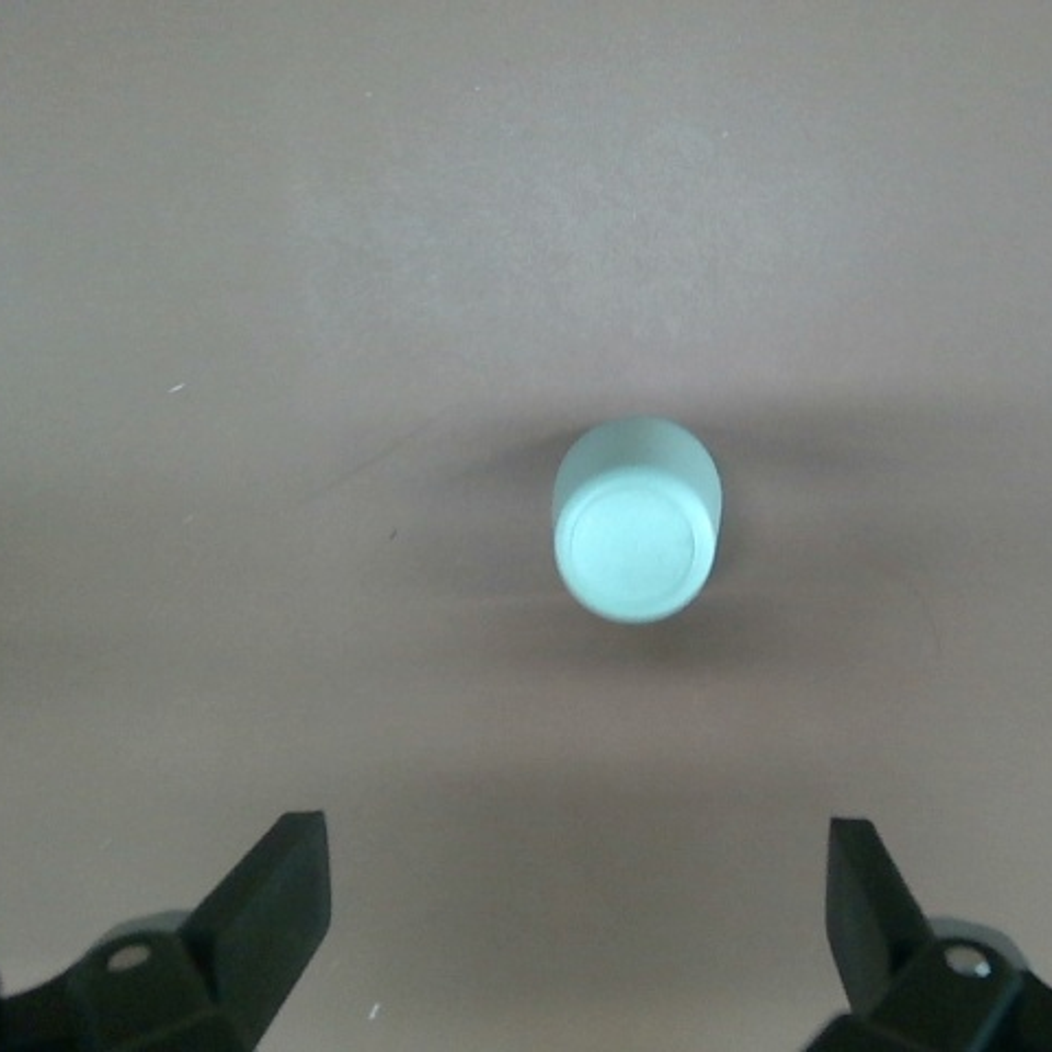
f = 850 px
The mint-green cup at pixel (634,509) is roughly 6.1 centimetres across.
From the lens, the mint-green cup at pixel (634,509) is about 29.9 centimetres away.
